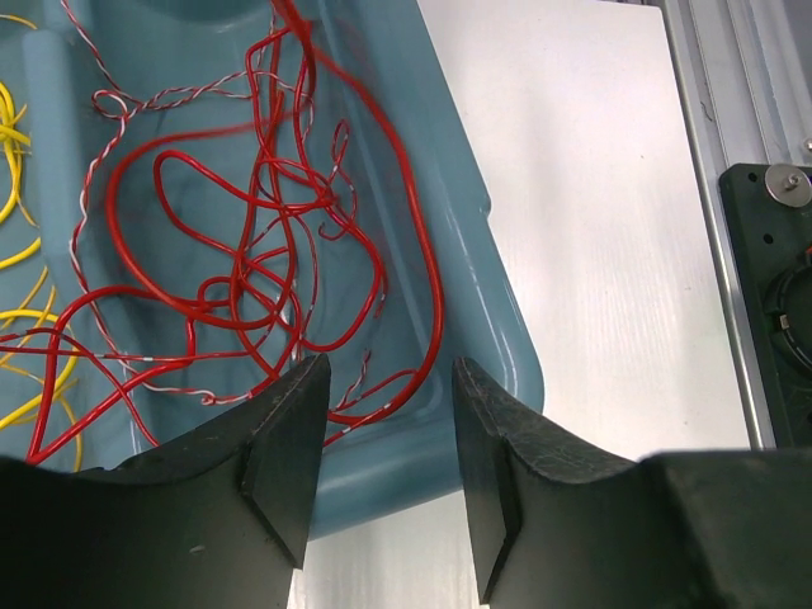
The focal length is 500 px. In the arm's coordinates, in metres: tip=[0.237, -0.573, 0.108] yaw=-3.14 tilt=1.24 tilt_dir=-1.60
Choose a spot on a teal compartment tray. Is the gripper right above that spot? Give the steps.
Teal compartment tray: pixel (396, 463)
Spot straight below the gripper: (381, 401)
Offset right in the image ≈ 0.002 m
Offset up in the image ≈ -0.029 m
Image right, in the arm's axes = (cos(yaw), sin(yaw)) = (cos(-3.14), sin(-3.14)) = (-1.000, -0.002)
Image up, in the arm's axes = (-sin(yaw), cos(yaw)) = (0.002, -1.000)
Move = offset right · image right + offset up · image up = 0.002 · (-1.000, -0.002) + (-0.029) · (0.002, -1.000) = (-0.002, 0.029) m
New position = tip + move = (0.237, -0.573) + (-0.002, 0.029) = (0.235, -0.544) m
Distance to move = √((-0.002)² + 0.029²) = 0.029 m
Lined up (within 0.02 m)? 0.029 ≥ 0.02, so no
